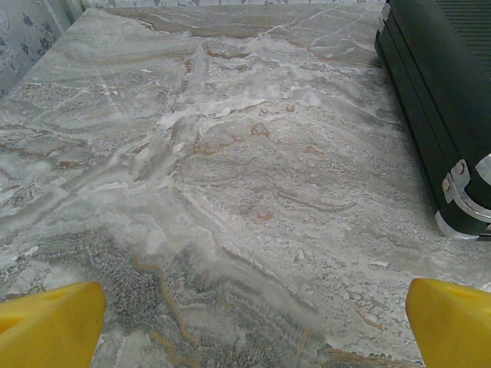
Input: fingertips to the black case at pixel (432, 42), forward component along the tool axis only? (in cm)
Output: 12.8cm.
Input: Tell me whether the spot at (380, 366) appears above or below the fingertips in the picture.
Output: Below.
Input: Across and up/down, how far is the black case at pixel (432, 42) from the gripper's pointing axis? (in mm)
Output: Right 106mm / up 72mm.
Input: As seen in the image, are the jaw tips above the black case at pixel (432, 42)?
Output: No.
